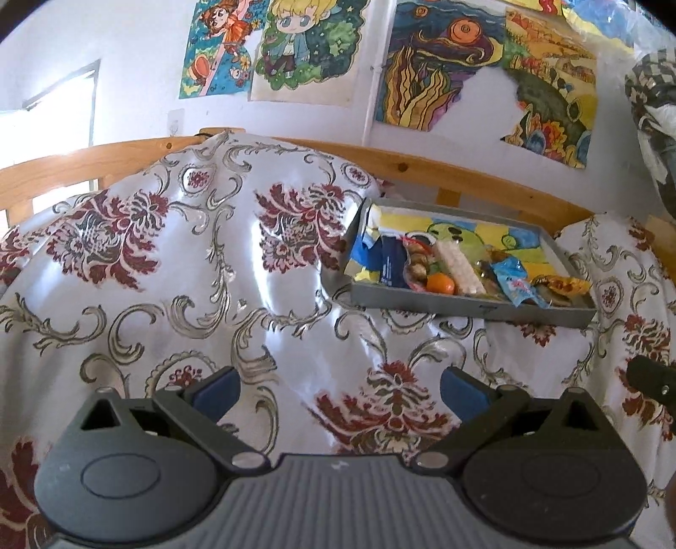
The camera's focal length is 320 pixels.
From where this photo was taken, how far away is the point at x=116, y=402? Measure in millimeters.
Estimated at 72 mm.
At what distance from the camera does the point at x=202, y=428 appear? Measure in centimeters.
It's 6.9 cm away.
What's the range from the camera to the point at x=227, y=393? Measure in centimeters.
Approximately 11.8 cm.
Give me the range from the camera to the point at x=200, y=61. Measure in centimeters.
I'd estimate 61.1 cm.
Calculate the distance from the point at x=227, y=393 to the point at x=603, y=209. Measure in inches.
Around 34.2 in.
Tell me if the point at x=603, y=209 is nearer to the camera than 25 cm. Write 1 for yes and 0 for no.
0
